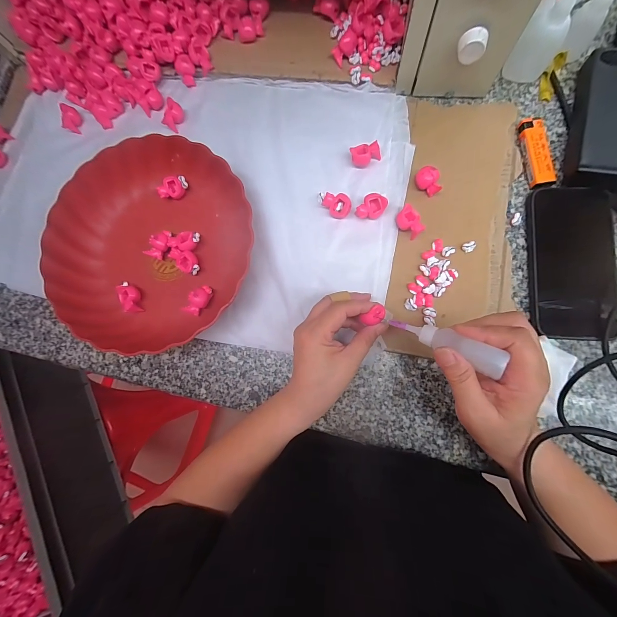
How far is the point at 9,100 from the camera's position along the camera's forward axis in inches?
16.73

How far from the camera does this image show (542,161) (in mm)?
312

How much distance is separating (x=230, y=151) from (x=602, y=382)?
19.39 inches

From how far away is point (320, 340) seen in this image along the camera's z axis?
24.9 centimetres

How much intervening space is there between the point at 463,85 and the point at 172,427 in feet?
3.137

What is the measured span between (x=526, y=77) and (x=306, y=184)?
0.949 feet

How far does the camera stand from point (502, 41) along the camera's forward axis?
276 mm

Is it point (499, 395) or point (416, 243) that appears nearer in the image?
point (499, 395)

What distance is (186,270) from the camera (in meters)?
0.331

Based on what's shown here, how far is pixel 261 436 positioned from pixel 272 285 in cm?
16.3

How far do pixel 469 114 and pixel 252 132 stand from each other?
266mm

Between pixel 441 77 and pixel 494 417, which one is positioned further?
pixel 441 77

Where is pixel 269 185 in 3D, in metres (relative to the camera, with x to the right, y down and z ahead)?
(-0.047, -0.150, 0.342)

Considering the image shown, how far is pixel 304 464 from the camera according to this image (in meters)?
0.303

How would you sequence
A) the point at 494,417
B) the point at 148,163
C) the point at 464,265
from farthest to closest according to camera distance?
the point at 148,163 → the point at 464,265 → the point at 494,417

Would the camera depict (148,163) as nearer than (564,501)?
No

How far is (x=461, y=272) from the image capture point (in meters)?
0.308

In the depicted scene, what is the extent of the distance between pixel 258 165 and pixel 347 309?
8.81 inches

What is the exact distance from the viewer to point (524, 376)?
0.623 feet

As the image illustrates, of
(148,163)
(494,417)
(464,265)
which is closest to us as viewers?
(494,417)

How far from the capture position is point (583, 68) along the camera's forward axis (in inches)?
12.58

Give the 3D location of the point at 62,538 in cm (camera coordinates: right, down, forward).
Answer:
(-38.8, 36.3, 44.2)

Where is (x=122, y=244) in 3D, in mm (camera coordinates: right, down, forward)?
(-243, -84, 367)
